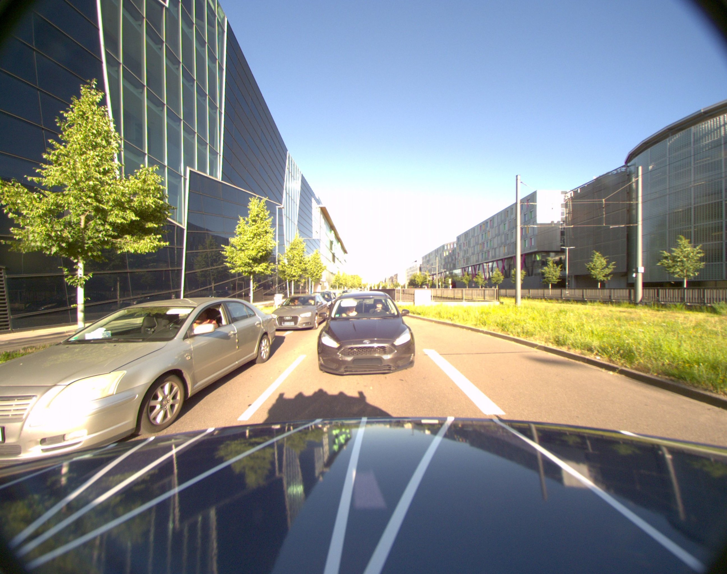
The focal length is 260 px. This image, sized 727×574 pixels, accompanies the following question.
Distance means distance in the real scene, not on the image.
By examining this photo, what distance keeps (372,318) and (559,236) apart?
8202 cm

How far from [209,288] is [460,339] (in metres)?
18.5

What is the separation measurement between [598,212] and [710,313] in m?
50.3

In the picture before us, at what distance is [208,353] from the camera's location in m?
3.68

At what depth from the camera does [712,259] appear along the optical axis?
33.4m

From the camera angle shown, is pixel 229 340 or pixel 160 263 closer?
pixel 229 340

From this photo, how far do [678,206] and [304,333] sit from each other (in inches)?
2199

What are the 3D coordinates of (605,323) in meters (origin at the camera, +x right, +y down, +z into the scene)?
(8.80, 1.21, 9.32)

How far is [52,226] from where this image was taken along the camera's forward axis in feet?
19.4

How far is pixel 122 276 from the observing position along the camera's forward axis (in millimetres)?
12427

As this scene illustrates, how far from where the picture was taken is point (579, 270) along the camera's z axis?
56022mm

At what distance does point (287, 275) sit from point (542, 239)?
70.7m

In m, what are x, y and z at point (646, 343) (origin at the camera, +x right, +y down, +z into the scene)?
(6.86, 1.31, 6.24)

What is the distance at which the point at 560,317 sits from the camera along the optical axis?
39.4ft

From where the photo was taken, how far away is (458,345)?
24.1 ft

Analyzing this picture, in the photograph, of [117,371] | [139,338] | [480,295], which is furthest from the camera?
[480,295]

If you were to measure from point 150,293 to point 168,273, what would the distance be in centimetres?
178

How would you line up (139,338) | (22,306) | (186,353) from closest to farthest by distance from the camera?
(186,353), (139,338), (22,306)

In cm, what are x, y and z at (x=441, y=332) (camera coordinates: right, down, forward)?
(280, 156, 930)

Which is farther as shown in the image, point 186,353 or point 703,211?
point 703,211

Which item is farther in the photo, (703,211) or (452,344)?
(703,211)

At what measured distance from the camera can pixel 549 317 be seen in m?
11.5

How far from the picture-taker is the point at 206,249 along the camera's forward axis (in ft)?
62.4
